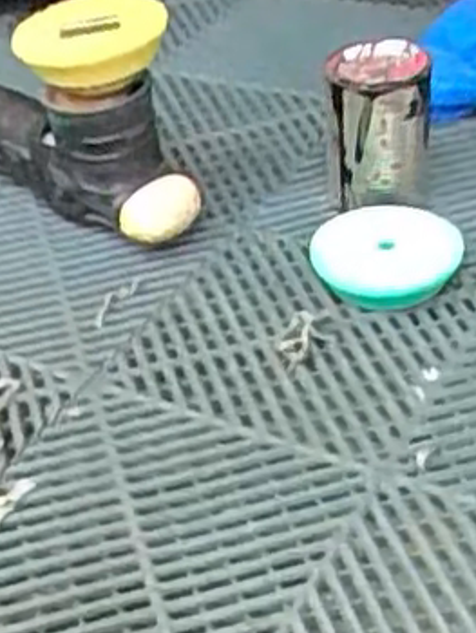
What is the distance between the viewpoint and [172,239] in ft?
2.71

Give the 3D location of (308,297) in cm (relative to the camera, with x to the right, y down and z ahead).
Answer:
(4.8, -1.2, 76.2)

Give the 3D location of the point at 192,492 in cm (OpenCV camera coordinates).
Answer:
(-2.5, 9.8, 62.1)

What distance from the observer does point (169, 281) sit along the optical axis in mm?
784

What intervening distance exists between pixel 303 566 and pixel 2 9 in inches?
27.60

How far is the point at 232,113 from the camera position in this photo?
3.247 ft

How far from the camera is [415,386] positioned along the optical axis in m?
0.68

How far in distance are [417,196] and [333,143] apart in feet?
0.23

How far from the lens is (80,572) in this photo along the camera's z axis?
1.895ft

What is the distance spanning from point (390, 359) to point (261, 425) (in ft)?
0.33

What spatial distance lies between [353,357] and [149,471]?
0.521 feet

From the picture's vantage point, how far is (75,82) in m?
0.76

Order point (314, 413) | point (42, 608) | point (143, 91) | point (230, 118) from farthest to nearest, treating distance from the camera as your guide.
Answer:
point (230, 118) > point (143, 91) > point (314, 413) > point (42, 608)

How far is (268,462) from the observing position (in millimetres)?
635

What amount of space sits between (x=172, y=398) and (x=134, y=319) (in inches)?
3.19

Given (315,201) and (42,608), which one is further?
(315,201)

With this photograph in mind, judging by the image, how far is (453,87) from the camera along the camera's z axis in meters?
0.95

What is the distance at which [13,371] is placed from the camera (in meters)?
0.72

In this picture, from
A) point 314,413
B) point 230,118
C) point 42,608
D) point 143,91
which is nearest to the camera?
point 42,608

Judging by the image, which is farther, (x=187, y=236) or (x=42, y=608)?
(x=187, y=236)

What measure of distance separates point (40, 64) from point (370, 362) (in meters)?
0.29

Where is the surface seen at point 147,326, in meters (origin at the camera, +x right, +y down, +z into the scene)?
(-0.060, 0.007, 0.749)
